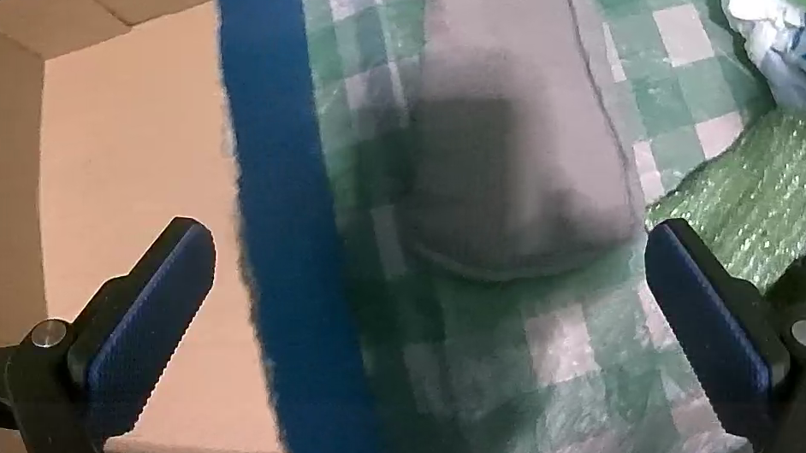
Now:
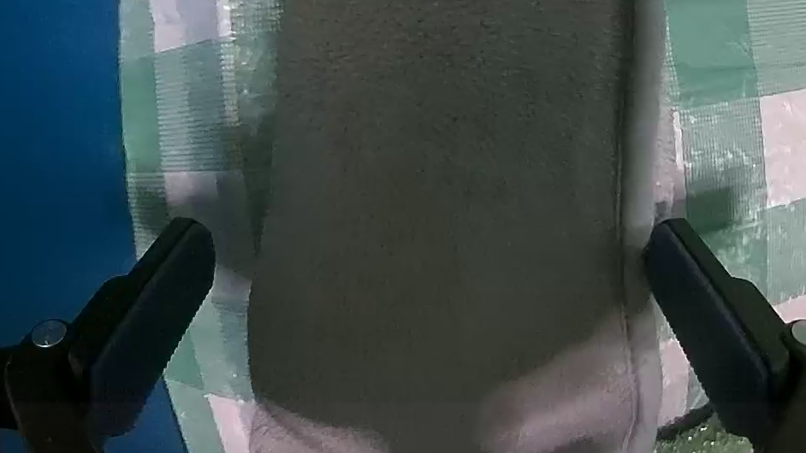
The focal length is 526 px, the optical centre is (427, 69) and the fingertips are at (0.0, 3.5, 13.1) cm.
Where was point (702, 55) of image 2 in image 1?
out of view
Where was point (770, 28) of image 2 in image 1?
out of view
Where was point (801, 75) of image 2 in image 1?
out of view
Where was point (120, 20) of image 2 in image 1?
[304, 13]
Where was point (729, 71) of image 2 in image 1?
[632, 1]
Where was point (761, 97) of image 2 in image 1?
[653, 12]
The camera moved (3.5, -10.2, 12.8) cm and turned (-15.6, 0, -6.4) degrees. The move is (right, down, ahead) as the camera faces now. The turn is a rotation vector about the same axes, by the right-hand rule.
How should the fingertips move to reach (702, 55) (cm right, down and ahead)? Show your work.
Same point in image 1: out of view, so can't triangulate
Depth ~ 13.7 cm
Right of the camera ~ 7.9 cm
Down from the camera ~ -0.4 cm
From the fingertips = (right, down, depth) - fingertips = (7.9, -0.4, 13.7) - (0.0, 3.5, 13.1) = (7.9, -3.9, 0.6) cm
Is that point where the fingertips would close? no
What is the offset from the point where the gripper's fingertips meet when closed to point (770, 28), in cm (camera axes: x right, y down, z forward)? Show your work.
Same point in image 1: out of view, so can't triangulate
Depth ~ 13.7 cm
Right of the camera ~ 10.6 cm
Down from the camera ~ -1.3 cm
From the fingertips = (right, down, depth) - fingertips = (10.6, -1.3, 13.7) - (0.0, 3.5, 13.1) = (10.6, -4.8, 0.6) cm
Is that point where the fingertips would close? no
